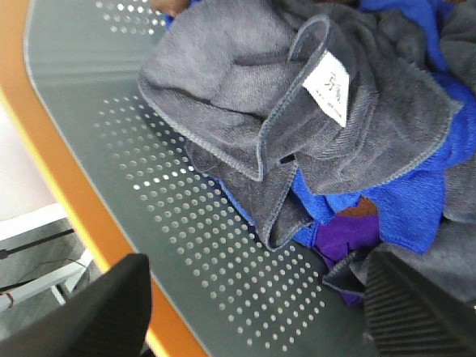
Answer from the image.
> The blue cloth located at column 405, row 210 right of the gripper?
Yep
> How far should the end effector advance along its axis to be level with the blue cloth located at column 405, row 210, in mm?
About 144 millimetres
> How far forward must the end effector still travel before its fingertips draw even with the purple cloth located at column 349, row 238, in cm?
About 20.1 centimetres
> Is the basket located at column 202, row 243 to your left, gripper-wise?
Yep
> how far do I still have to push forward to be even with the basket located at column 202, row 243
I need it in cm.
About 17.6 centimetres
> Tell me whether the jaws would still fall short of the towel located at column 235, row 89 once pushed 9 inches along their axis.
Nope
